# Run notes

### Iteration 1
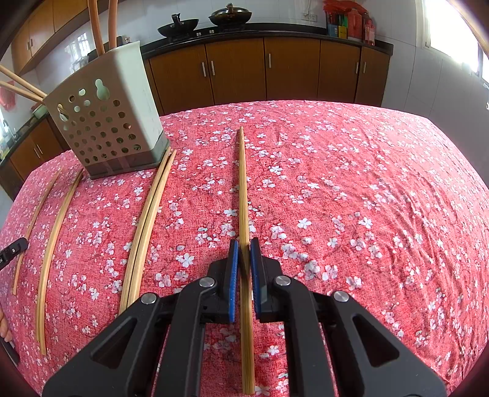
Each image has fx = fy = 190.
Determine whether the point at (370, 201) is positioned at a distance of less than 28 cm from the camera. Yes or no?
yes

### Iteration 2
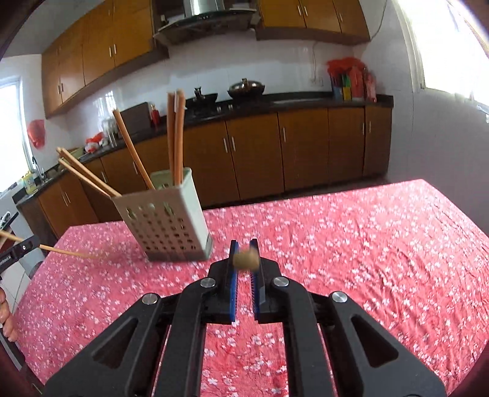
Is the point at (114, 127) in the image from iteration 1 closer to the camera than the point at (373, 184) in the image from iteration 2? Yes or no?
yes
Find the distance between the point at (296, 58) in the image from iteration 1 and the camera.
98.4 cm
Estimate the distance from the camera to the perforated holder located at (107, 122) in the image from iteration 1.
14.5 cm
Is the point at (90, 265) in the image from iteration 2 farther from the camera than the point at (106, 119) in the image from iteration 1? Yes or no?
yes
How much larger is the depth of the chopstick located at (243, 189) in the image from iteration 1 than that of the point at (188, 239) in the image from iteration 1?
2.3 cm
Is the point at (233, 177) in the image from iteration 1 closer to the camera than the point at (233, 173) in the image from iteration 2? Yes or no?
yes
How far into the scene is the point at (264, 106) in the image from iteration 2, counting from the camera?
126.1 cm
